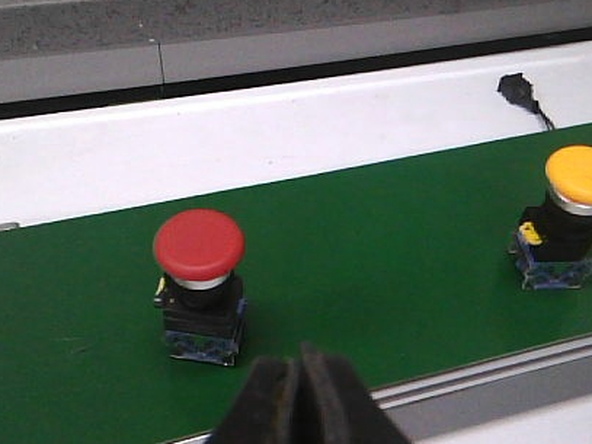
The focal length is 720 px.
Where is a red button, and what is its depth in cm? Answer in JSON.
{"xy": [198, 246], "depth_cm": 29.8}
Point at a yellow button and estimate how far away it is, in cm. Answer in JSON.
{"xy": [582, 173], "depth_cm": 34.2}
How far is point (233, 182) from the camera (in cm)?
53.4
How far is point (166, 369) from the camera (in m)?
0.35
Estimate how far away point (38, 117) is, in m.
0.57
